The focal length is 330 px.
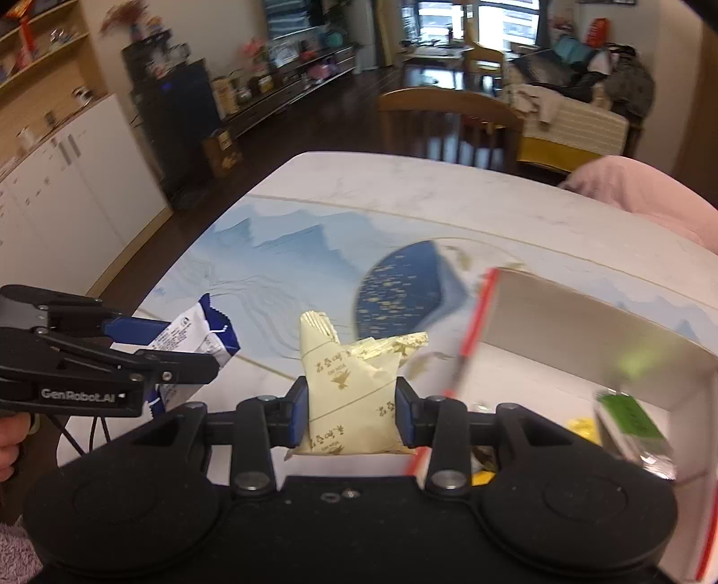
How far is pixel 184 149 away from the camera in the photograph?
1.906 m

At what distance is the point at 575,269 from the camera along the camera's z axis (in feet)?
1.264

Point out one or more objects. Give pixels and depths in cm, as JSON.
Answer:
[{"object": "red open box", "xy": [584, 342], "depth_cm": 26.1}, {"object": "pale yellow snack packet", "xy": [350, 395], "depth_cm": 13.2}]

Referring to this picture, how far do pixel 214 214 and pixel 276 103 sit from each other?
143.7cm

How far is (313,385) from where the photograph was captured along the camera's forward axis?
0.446 feet

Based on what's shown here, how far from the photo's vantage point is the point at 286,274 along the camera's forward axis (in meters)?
0.440

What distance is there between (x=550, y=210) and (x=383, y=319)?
348 mm

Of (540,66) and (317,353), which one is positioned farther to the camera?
(540,66)

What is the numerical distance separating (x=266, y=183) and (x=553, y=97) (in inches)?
64.72

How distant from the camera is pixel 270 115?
2751 millimetres

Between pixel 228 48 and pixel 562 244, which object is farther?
pixel 228 48

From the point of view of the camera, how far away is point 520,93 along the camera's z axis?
134.1 cm

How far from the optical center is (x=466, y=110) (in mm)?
812

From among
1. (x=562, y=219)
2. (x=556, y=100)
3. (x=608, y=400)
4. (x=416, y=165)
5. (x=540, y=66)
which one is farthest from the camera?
(x=540, y=66)

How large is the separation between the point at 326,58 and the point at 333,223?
3.754 meters

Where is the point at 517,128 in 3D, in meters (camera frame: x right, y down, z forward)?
(0.455, -0.491, 0.753)

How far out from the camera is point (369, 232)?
0.472m

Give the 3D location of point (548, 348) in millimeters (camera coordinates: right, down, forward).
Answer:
(195, 43, 291)
